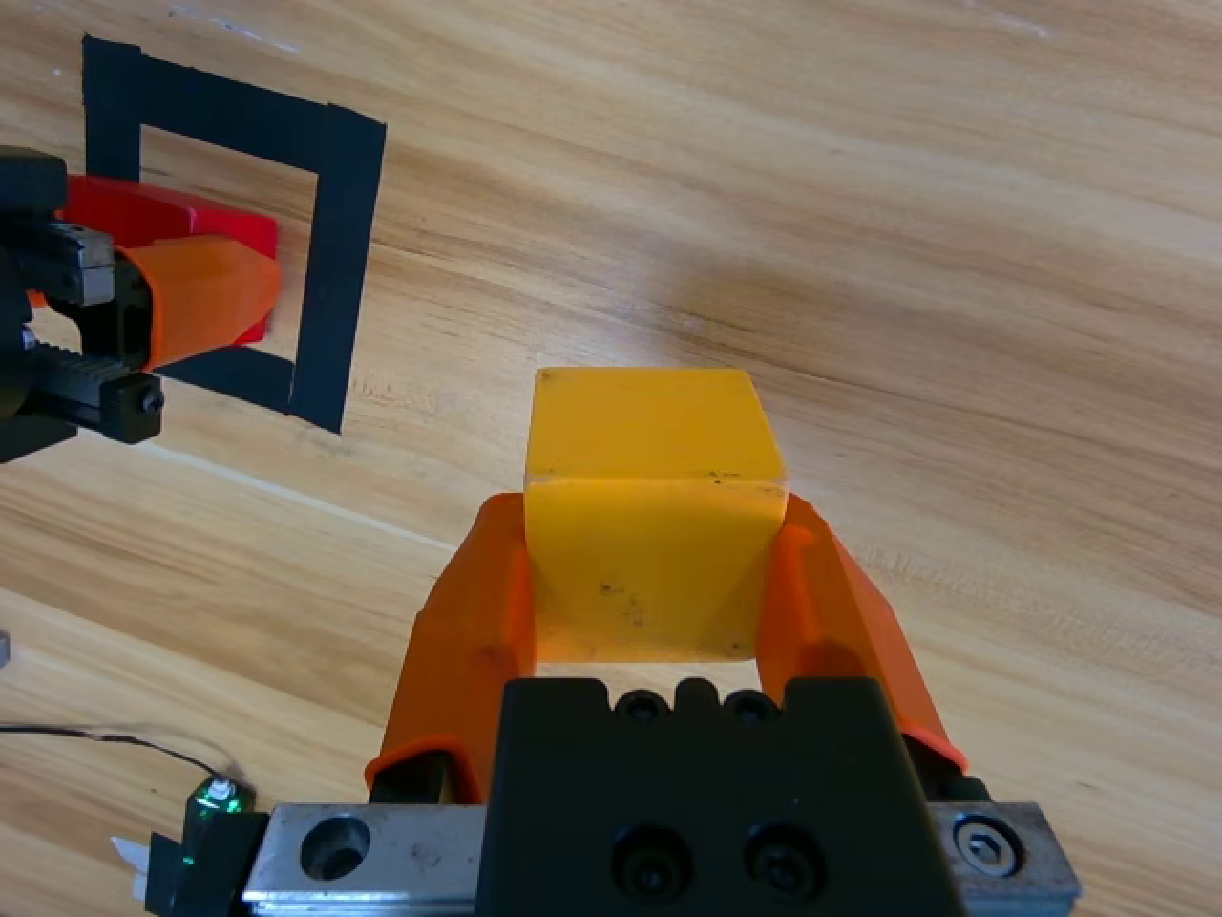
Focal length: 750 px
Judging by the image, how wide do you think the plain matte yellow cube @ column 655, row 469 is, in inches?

Roughly 1.6 inches

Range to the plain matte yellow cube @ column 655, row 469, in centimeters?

Roughly 11.8 centimeters

